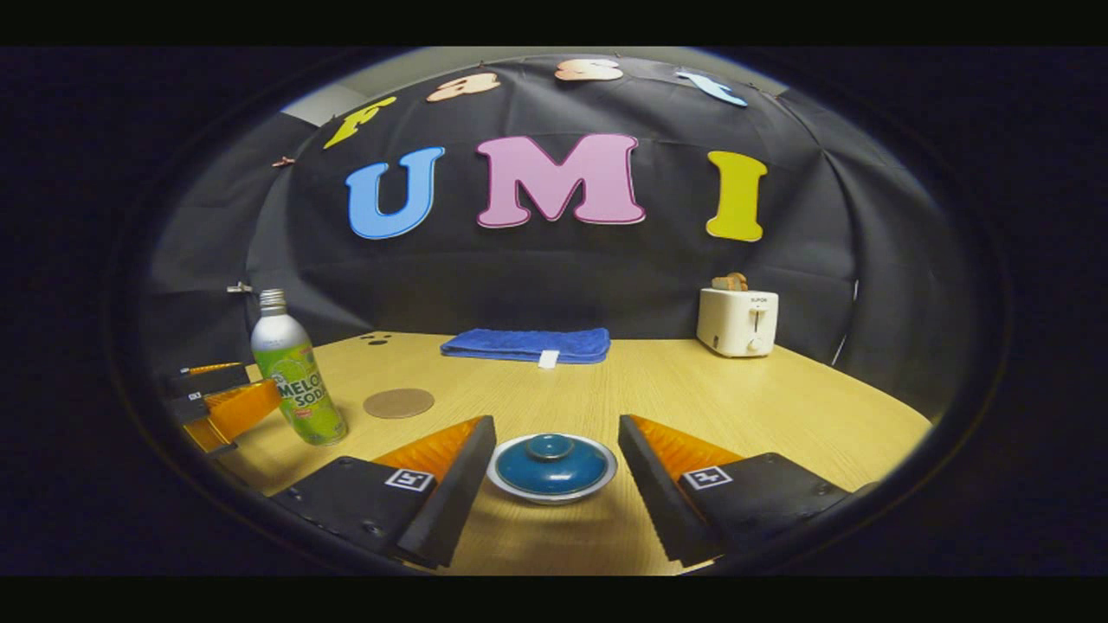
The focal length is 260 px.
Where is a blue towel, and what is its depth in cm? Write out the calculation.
Location: (490, 344)
Opposite edges: (441, 346), (608, 345)
Span in pixels = √((608 - 441)² + (346 - 345)²) = 167 px
Physical span ≈ 34.9 cm
Depth = focal length · physical span / span in pixels = 260 · 34.9 / 167 = 54.3 cm
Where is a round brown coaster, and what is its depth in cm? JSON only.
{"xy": [398, 403], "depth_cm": 28.0}
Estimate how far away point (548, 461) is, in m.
0.133
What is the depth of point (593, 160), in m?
0.445
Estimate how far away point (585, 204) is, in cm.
50.0
